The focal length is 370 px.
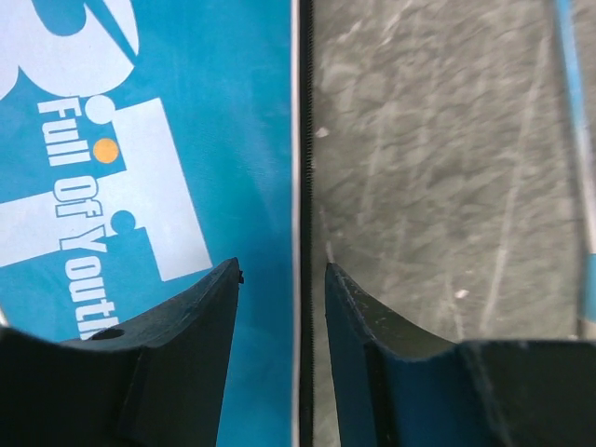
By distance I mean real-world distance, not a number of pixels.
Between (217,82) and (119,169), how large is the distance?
61 mm

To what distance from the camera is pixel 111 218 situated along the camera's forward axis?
168 mm

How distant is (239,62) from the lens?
16.9 centimetres

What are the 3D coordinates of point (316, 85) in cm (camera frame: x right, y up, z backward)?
(1.1, 8.2, -21.2)

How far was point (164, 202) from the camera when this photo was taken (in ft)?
0.558

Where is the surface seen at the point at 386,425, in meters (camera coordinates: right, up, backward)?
(0.015, -0.033, -0.060)

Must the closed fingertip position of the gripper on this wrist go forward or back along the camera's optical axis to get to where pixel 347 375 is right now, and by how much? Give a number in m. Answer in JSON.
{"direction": "back", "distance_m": 0.063}

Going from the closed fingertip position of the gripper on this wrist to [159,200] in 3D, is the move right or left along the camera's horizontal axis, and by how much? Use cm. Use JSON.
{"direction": "left", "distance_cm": 5.8}

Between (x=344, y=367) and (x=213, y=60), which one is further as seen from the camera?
(x=213, y=60)

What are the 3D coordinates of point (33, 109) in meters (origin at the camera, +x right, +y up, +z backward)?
(-0.119, 0.053, -0.163)

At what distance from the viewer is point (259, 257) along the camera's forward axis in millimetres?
178

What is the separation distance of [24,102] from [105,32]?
0.159 feet

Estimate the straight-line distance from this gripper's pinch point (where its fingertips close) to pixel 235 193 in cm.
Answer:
4.7

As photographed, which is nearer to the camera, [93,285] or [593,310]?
[93,285]

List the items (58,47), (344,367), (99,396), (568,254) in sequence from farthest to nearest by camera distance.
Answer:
(568,254)
(58,47)
(344,367)
(99,396)

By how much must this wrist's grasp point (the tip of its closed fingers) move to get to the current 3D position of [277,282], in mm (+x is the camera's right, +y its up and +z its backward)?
(-3, -11, -32)

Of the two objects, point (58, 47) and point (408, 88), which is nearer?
point (58, 47)

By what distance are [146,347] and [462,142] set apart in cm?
23.2

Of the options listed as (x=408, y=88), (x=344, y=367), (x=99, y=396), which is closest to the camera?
(x=99, y=396)

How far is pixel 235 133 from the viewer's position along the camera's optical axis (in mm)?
171

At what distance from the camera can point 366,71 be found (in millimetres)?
218

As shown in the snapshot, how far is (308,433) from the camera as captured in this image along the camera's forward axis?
0.229 meters

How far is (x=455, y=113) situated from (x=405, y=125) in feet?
0.120

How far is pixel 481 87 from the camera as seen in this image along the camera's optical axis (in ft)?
0.771

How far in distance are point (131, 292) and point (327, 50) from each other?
0.556ft

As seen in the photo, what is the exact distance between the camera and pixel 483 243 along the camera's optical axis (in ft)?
0.806

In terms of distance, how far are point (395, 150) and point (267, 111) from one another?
93 mm
